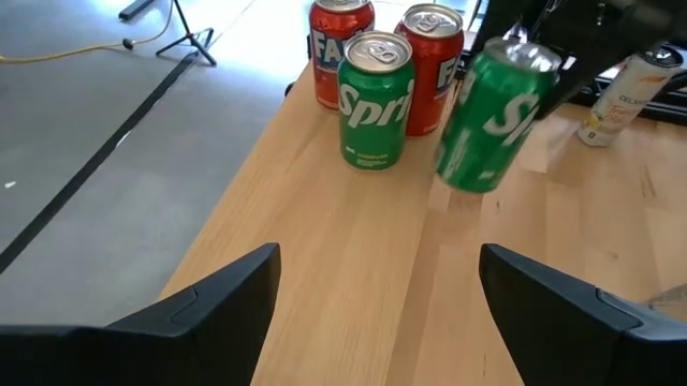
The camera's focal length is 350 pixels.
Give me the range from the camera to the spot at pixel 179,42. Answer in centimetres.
roughly 216.5 centimetres
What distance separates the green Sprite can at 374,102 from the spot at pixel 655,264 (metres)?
roughly 0.465 metres
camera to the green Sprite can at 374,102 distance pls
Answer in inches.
roughly 11.2 inches
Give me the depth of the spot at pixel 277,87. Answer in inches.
roughly 76.7 inches
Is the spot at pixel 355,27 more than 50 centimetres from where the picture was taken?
no
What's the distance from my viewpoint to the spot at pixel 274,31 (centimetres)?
roughly 228.2 centimetres
